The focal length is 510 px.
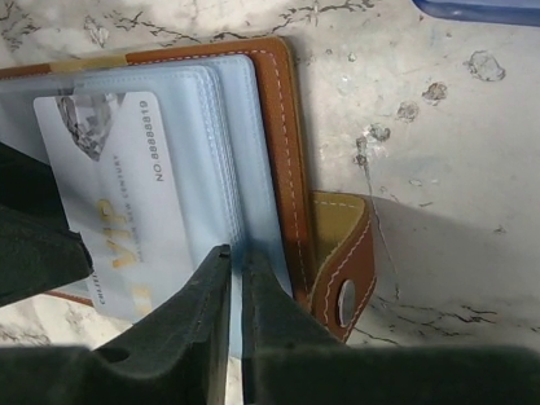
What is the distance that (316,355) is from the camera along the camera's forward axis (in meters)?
0.034

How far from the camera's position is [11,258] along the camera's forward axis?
5.70 inches

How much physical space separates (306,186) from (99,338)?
0.150m

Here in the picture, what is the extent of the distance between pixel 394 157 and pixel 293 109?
2.8cm

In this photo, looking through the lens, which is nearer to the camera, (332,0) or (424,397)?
(424,397)

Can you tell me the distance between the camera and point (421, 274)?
0.129 metres

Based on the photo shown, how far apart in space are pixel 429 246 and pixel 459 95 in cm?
3.8

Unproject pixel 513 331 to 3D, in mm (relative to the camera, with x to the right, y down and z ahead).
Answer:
(58, 31, 121)

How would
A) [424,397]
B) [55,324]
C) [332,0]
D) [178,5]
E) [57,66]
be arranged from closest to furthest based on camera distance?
[424,397], [332,0], [178,5], [57,66], [55,324]

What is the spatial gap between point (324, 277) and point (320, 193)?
0.097 feet

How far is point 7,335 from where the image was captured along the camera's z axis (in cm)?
29.9

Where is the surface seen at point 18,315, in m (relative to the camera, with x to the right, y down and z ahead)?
(-0.140, 0.063, 0.278)

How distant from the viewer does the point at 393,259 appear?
5.22 inches

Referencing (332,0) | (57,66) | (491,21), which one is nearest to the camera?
(491,21)

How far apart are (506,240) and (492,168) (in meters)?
0.017

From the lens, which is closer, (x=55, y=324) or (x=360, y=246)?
(x=360, y=246)

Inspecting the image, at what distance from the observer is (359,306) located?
0.130m

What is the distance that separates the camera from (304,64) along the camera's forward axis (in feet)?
0.415

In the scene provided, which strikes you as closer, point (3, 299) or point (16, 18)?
point (3, 299)

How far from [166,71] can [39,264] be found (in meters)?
0.068

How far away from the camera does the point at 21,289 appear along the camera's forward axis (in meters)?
0.150

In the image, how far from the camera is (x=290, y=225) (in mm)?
140

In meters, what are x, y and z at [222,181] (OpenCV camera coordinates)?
(-0.013, -0.006, 0.141)
